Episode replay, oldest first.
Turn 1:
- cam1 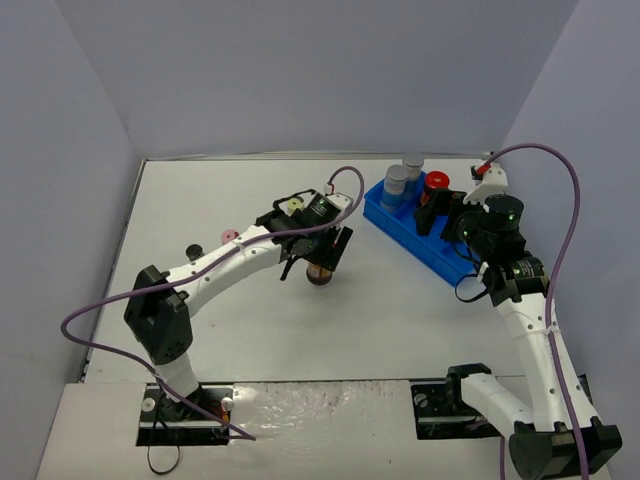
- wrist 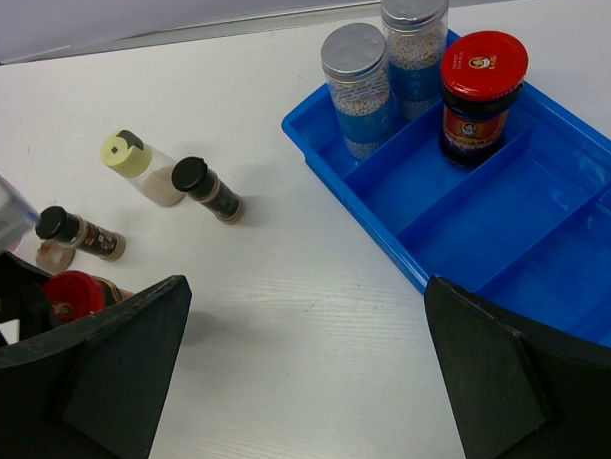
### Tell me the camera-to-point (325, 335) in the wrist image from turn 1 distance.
417 millimeters, roughly.

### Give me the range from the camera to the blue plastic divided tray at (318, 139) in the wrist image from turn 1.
Roughly 464 millimeters from the viewpoint.

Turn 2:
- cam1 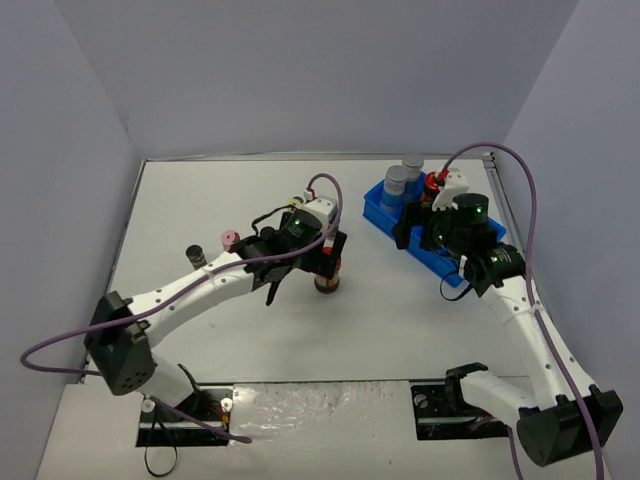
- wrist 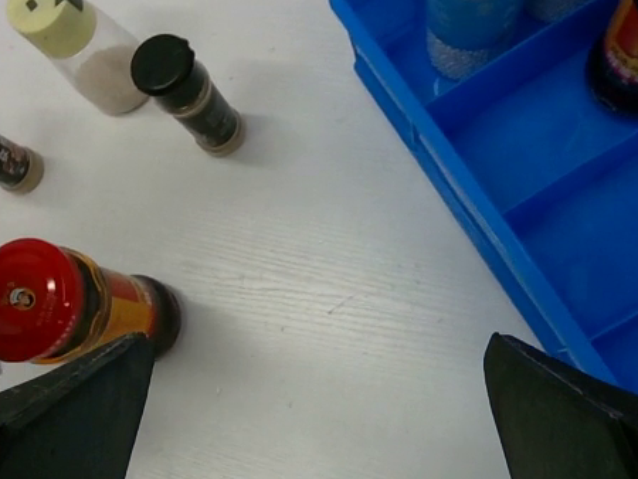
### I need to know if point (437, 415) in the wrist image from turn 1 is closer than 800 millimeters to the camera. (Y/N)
Y

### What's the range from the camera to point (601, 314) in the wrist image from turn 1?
The camera is 351 millimeters from point (601, 314) in the wrist image from turn 1.

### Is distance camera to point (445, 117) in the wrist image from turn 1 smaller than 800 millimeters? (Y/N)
Y

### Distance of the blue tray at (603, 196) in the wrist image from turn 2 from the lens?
I'd say 362 millimeters.

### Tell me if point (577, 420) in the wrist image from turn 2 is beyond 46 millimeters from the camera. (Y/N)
Y

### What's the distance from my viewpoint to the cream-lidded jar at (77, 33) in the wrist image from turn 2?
Somewhere near 375 millimeters.

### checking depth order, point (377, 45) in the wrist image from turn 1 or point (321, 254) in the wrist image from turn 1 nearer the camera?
Point (377, 45) in the wrist image from turn 1 sits closer.

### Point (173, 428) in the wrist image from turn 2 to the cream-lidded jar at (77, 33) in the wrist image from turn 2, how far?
Looks like 278 millimeters.

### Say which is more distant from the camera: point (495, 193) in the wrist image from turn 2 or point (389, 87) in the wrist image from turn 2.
Point (495, 193) in the wrist image from turn 2.

